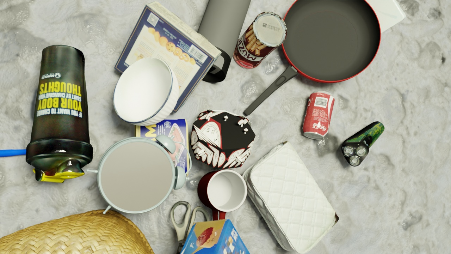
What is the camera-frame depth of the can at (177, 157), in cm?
59.4
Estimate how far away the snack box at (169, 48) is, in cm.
58.4
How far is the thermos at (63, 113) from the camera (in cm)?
53.3
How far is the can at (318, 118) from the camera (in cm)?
70.1
